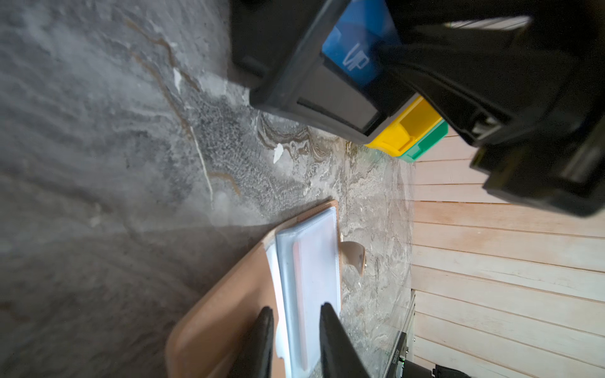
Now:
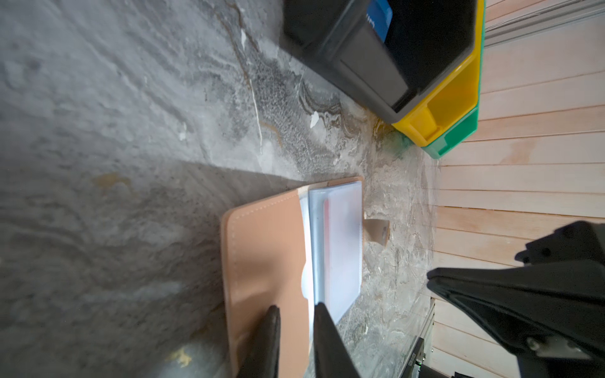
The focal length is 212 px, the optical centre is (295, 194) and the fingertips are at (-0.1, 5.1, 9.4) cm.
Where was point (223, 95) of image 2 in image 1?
[153, 154]
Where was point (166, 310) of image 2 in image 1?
out of view
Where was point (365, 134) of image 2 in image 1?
[337, 152]
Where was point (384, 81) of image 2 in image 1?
[352, 109]
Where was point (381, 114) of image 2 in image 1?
[350, 139]
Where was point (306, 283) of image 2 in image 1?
[280, 341]
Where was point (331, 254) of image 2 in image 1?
[304, 295]
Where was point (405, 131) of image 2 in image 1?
[377, 147]
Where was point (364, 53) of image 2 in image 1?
[325, 87]
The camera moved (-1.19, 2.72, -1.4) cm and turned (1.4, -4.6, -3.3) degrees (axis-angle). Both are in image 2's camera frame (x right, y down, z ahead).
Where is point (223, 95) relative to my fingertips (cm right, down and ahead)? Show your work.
In image 1: (153, 154)
Lens distortion: small
With the camera's turn undone = (153, 154) rotated by (-1.4, 4.6, 3.3) degrees = (179, 154)
Parallax in y = 154 - 95 = 59 px
Pixels from centre = 154 - 194 = -40 px
Depth = (focal length × move down - pixels from centre × move ahead) / parallax = (212 × 2.72 - (-40) × (-1.4)) / 59 = (576.64 - 56) / 59 = 520.64 / 59 = 8.8 cm
Right of the camera ≈ -3.0 cm
Down from the camera ≈ -3.9 cm
Offset = (right, down, depth) - fingertips = (-3.0, -3.9, 8.8) - (-0.1, 5.1, 9.4) = (-2.9, -9.0, -0.6) cm
If I closed now, would that point be between the fingertips? no
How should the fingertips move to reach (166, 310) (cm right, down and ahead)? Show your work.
In image 1: out of view, so can't triangulate
Depth by eye ≈ 8.3 cm
Right of the camera ≈ -5.0 cm
Down from the camera ≈ 4.2 cm
Offset = (right, down, depth) - fingertips = (-5.0, 4.2, 8.3) - (-0.1, 5.1, 9.4) = (-4.9, -0.9, -1.1) cm
If I closed now, would that point be between the fingertips? maybe
